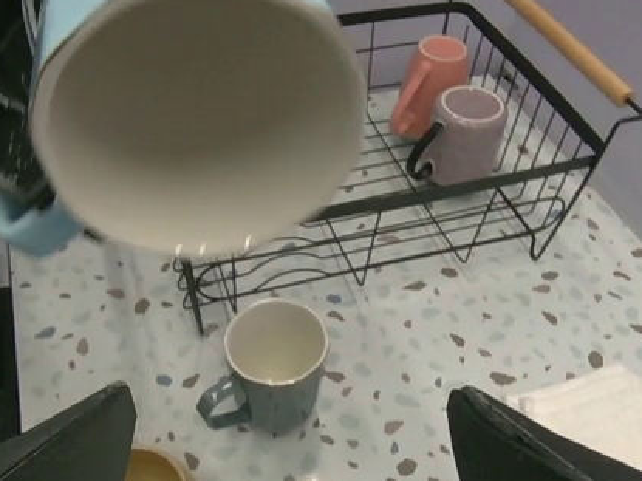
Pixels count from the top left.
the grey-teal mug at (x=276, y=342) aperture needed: 8 cm
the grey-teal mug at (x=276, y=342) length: 11 cm
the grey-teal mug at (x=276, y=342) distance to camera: 51 cm
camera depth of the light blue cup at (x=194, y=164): 18 cm
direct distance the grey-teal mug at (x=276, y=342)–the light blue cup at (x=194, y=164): 33 cm
